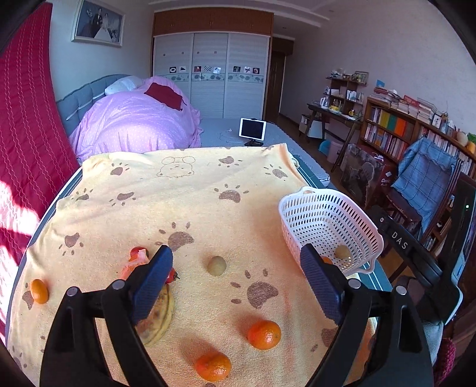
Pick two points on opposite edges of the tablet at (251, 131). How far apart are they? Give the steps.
Real span ≈ 17.4 cm
Edge pixels: (251, 139), (253, 119)
Span in the image = √((253 - 251)² + (139 - 119)²) = 20 px
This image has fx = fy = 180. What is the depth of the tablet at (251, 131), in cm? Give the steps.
Depth = focal length × real span / span in the image = 180 × 17.4 / 20 = 156.6 cm
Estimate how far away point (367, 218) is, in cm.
26.5
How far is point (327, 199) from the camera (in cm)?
33.1
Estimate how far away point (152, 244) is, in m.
0.28
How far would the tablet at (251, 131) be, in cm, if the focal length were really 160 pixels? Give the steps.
Depth = focal length × real span / span in the image = 160 × 17.4 / 20 = 139.2 cm
